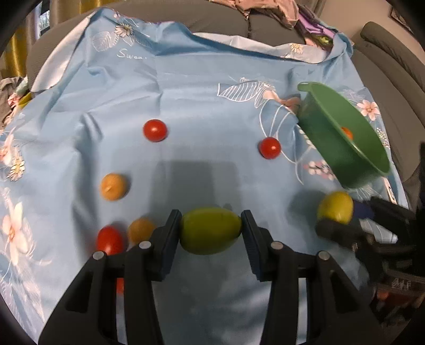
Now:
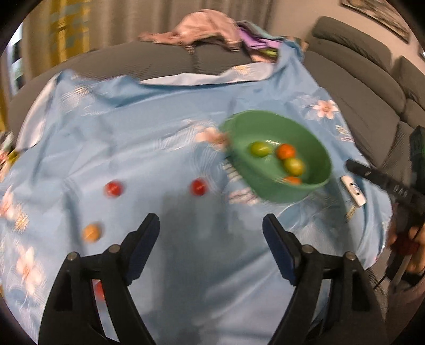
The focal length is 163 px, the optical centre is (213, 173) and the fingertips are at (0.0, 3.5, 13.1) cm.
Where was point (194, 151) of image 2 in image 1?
[262, 107]
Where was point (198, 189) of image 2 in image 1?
[272, 149]
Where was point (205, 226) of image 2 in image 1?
[278, 195]
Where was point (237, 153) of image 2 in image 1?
[326, 117]
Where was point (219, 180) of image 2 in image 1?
[291, 146]
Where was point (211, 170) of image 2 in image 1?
[279, 134]
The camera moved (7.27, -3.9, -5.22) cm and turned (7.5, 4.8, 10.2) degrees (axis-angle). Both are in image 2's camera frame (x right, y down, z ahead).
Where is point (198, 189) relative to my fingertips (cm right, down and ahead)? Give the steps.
Match in image 1: (272, 149)
Lens distortion: small
Without the rotation = (272, 149) rotated by (-7.5, -4.8, -10.2) degrees = (253, 162)
Shift in x = 253 - 198 = 55 px
Pixels from centre = 253 - 213 = 40 px
Depth = (focal length × move right - pixels from centre × move ahead) / shift = (163 × 7.27 - 40 × (-5.22)) / 55 = (1185.01 - (-208.8)) / 55 = 1393.81 / 55 = 25.3 cm
Right of the camera = (x - centre x) × depth / focal length = (198 - 213) × 25.3 / 163 = -2.3 cm
Down from the camera = (y - centre y) × depth / focal length = (189 - 173) × 25.3 / 163 = 2.5 cm
From the fingertips = (right, down, depth) - fingertips = (-2.3, 2.5, 25.3) - (0.0, 3.5, 13.1) = (-2.3, -1.0, 12.2) cm
Would the fingertips close on that exact spot? no
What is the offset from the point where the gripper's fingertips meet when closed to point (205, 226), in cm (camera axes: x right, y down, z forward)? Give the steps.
Match in image 1: (278, 195)
Lens distortion: small
Without the rotation = (278, 195) rotated by (-7.5, -4.8, -10.2) degrees = (269, 205)
Shift in x = 269 - 205 = 64 px
Pixels from centre = 269 - 213 = 56 px
Depth = (focal length × move right - pixels from centre × move ahead) / shift = (163 × 7.27 - 56 × (-5.22)) / 64 = (1185.01 - (-292.32)) / 64 = 1477.33 / 64 = 23.1 cm
Right of the camera ≈ -1.0 cm
Down from the camera ≈ 7.8 cm
From the fingertips = (right, down, depth) - fingertips = (-1.0, 7.8, 23.1) - (0.0, 3.5, 13.1) = (-1.0, 4.3, 10.0) cm
Would the fingertips close on that exact spot? no
